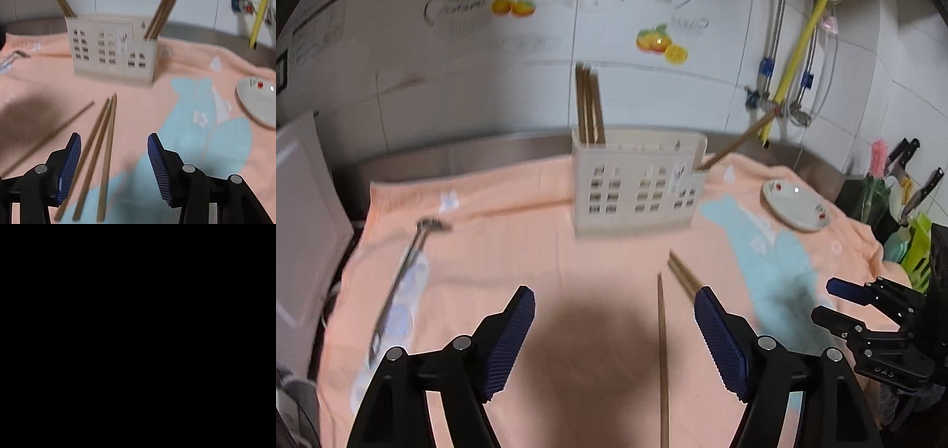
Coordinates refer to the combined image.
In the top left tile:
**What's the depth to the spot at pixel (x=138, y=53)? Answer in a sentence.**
The depth is 0.315m.

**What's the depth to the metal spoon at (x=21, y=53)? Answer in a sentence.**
The depth is 0.411m.

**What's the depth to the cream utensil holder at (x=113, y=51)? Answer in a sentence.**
The depth is 0.317m.

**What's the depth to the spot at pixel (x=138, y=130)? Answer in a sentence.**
The depth is 0.282m.

